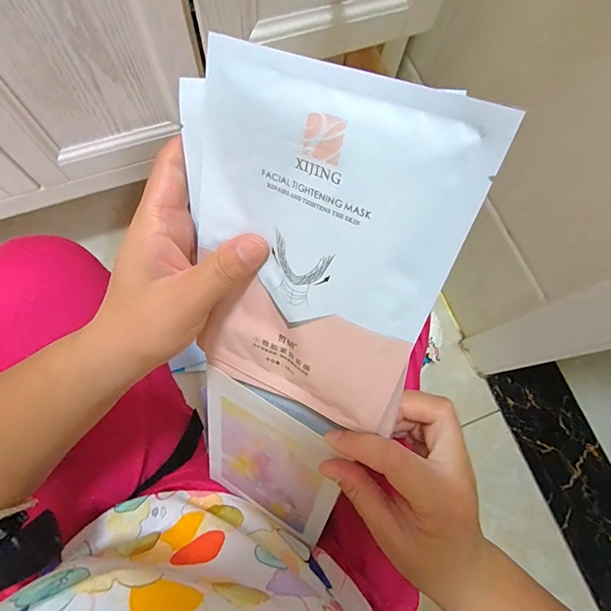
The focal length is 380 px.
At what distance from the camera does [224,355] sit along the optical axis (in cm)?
24.5

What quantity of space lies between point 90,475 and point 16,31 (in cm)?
47.6

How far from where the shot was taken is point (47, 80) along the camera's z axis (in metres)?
0.480

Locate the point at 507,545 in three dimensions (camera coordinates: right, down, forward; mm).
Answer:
(390, 462, 740)

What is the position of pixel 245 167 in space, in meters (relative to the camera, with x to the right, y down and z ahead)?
(-0.028, -0.064, 0.178)

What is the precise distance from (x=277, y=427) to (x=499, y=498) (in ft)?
2.330

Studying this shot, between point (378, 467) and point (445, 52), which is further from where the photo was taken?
point (445, 52)

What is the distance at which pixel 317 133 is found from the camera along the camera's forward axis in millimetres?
153

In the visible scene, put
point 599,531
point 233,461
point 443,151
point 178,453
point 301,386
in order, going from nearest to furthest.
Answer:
point 443,151 < point 301,386 < point 233,461 < point 178,453 < point 599,531

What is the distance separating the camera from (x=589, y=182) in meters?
0.461

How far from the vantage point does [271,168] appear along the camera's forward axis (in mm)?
172

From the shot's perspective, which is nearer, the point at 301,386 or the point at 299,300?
the point at 299,300

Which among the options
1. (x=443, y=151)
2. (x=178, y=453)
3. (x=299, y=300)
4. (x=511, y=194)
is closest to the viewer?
(x=443, y=151)

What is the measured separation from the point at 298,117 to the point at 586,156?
466 mm

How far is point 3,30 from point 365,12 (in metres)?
0.396

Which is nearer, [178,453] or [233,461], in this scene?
[233,461]

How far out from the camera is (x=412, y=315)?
0.555 ft

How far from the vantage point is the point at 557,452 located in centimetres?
79.3

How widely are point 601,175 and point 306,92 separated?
457 millimetres

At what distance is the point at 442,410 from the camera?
0.212 metres

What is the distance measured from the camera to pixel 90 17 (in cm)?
43.5

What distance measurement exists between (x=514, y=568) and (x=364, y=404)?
14.9 cm

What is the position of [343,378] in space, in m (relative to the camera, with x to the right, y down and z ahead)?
(0.020, 0.039, 0.203)
